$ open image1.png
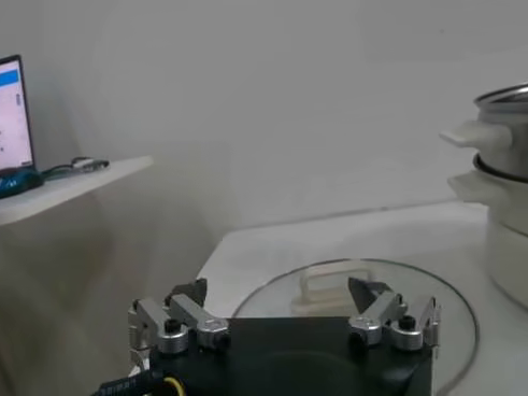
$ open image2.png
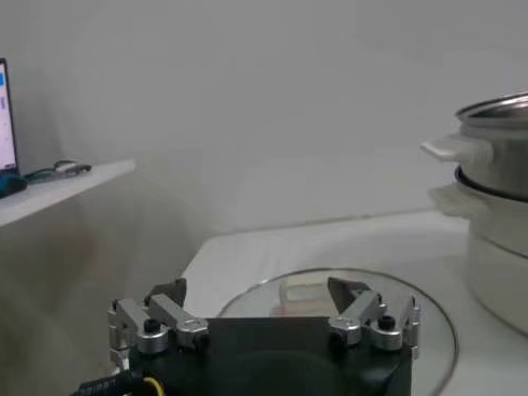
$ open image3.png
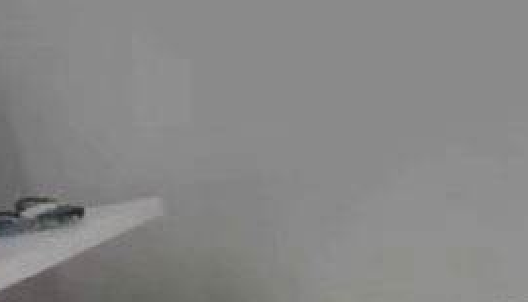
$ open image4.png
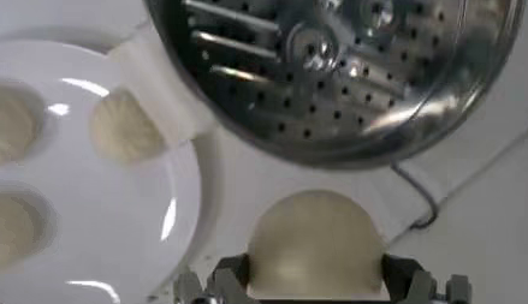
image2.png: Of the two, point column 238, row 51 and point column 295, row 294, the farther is point column 238, row 51.
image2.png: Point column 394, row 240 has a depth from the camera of 25 in.
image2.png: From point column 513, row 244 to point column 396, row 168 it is 15 in.
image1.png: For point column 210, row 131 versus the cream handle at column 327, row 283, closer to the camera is the cream handle at column 327, row 283.
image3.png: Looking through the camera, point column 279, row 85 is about 30 in away.
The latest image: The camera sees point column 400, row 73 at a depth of 14 in.
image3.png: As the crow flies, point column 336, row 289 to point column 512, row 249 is 8 in.
